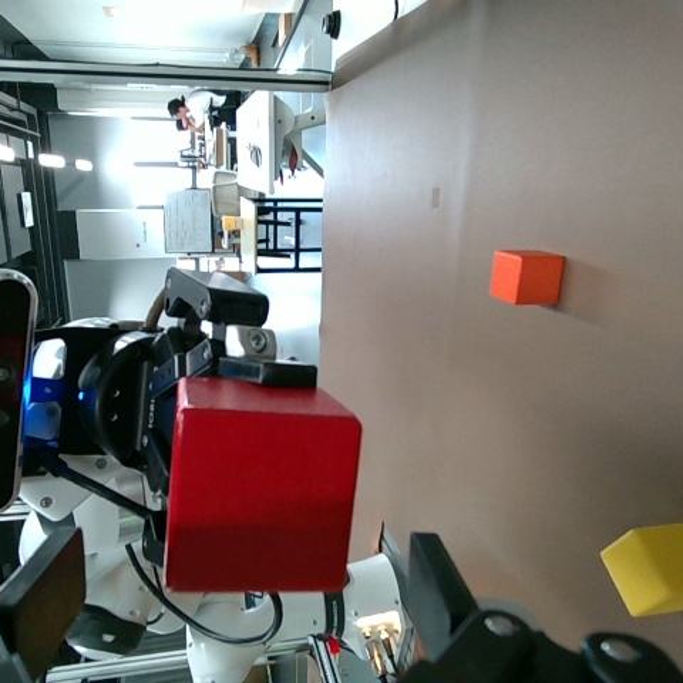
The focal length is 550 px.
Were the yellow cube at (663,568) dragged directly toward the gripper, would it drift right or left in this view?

left

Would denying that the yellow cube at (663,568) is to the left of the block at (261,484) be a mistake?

no

